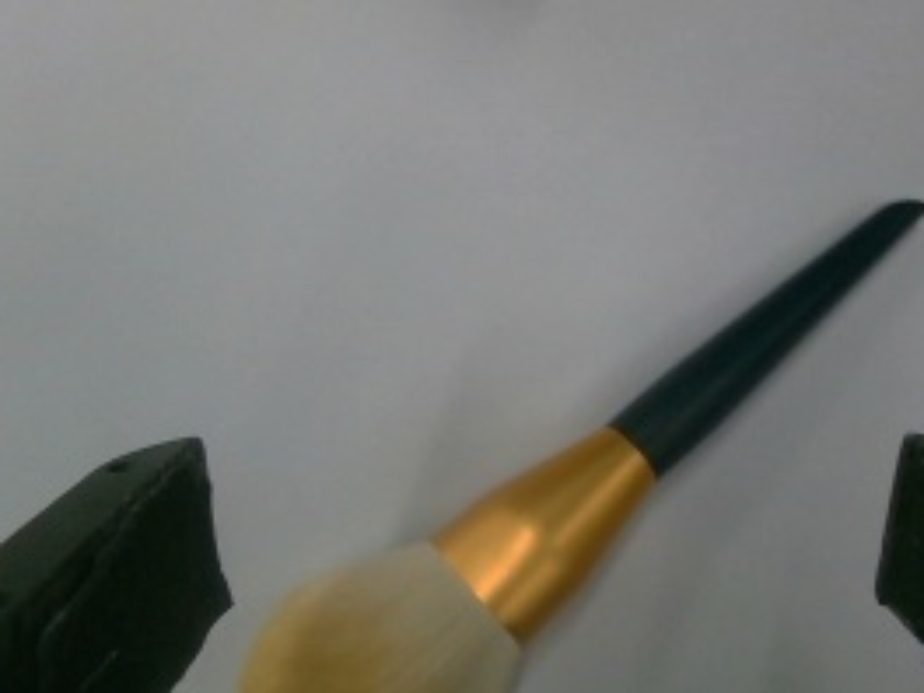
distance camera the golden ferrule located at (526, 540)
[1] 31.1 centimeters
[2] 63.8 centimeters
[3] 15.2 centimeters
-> [3] 15.2 centimeters
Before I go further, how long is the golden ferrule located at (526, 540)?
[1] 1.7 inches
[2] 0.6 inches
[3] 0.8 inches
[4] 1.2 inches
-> [1] 1.7 inches
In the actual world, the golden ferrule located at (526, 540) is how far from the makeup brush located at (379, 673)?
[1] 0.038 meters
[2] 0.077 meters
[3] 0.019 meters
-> [1] 0.038 meters
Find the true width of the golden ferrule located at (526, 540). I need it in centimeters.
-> 2.4 centimeters
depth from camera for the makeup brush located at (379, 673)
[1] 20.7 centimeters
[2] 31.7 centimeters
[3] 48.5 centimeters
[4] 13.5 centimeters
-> [4] 13.5 centimeters
